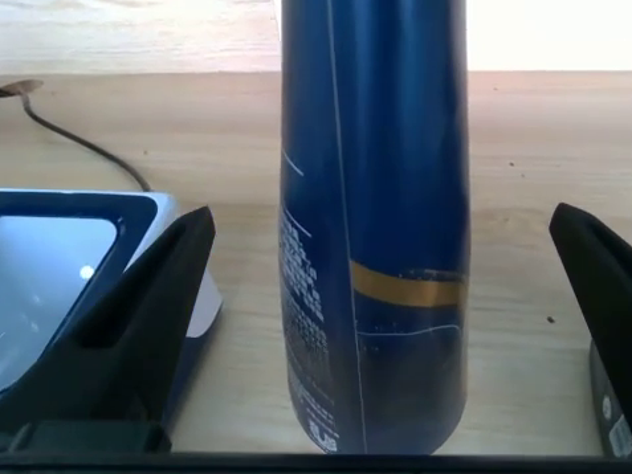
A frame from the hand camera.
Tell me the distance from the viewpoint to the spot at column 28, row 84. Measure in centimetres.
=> 47.6 centimetres.
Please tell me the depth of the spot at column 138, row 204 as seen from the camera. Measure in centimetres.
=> 16.2 centimetres.
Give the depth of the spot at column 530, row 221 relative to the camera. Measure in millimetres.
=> 220 millimetres.
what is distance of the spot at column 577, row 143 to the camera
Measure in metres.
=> 0.262 metres.
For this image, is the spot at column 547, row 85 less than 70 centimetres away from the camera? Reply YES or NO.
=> YES.
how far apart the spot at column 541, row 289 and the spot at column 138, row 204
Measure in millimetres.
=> 173 millimetres.
